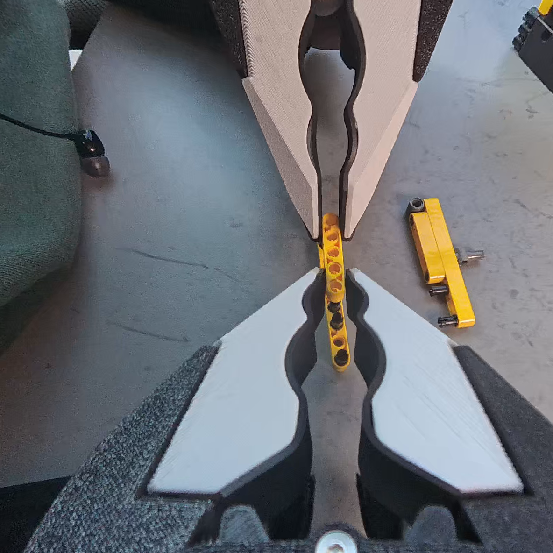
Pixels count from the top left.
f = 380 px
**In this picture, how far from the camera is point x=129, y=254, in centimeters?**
approximately 19.8cm

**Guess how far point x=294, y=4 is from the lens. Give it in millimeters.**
approximately 138mm

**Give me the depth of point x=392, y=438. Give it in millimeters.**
approximately 67mm

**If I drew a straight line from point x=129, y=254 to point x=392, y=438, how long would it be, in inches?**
approximately 6.4in

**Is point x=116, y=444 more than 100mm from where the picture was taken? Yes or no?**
no

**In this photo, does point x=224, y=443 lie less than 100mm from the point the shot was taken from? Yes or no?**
yes

